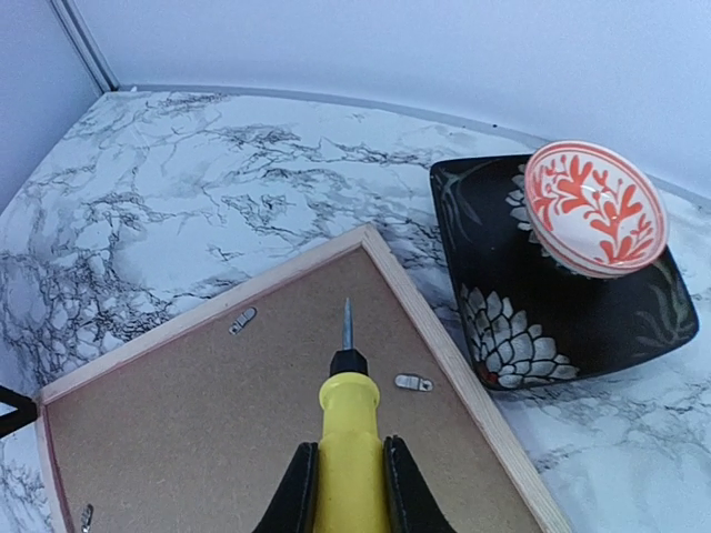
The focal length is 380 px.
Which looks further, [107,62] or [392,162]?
[107,62]

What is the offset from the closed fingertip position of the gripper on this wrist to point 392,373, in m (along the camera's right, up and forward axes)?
(0.028, -0.017, 0.141)

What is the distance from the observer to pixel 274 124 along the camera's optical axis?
39.9 centimetres

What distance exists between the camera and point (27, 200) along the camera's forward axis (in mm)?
416

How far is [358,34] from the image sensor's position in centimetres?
34.9

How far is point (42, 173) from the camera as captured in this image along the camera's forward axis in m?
0.442

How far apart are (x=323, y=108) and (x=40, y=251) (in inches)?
14.86

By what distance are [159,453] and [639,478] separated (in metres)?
0.332

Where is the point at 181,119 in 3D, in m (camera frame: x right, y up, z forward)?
(-0.210, 0.185, 0.436)

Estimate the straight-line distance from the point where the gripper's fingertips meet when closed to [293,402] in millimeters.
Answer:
147

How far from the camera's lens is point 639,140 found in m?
0.297

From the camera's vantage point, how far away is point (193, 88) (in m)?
0.482

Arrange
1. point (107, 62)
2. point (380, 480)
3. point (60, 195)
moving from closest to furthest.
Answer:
point (380, 480)
point (60, 195)
point (107, 62)

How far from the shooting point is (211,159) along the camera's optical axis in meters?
0.383

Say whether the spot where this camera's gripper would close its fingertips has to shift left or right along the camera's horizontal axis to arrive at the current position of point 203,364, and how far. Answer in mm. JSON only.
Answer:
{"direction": "left", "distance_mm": 101}

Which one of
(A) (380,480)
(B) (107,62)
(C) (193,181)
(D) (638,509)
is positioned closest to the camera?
(A) (380,480)

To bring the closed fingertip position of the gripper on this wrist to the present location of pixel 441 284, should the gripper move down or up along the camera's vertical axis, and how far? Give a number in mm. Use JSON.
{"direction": "up", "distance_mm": 36}

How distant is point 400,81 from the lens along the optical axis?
380 millimetres

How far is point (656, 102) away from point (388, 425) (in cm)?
36.8

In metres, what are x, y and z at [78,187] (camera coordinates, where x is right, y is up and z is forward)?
(-0.344, 0.099, 0.403)

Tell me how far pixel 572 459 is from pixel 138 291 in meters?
0.366

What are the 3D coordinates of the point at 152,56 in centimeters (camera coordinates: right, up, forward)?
(-29.6, 31.8, 47.6)

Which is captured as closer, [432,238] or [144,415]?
[144,415]

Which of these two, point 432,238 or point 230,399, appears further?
point 432,238

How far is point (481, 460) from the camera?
7.82 inches

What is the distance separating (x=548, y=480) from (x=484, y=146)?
0.969 ft

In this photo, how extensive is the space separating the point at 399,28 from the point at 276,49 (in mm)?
157
